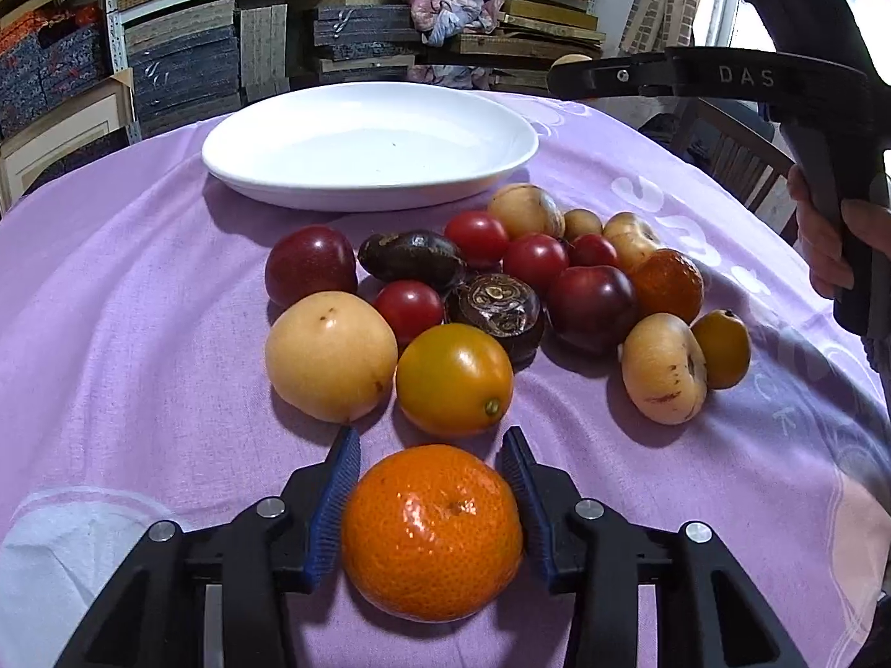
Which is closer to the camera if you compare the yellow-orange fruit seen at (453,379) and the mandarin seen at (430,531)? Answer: the mandarin
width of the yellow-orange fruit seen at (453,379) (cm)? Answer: 3.7 centimetres
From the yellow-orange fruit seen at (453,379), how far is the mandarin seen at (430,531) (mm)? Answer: 46 millimetres
